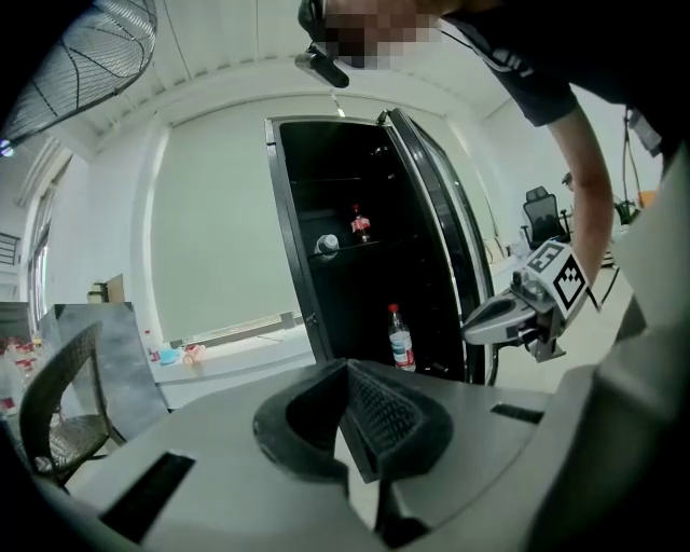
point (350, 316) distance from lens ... 20 inches
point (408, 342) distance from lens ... 18 inches
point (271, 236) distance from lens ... 40 inches
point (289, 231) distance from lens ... 11 inches
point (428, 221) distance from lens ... 15 inches
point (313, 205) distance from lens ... 18 inches
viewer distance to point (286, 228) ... 11 inches
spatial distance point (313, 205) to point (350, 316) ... 14 inches
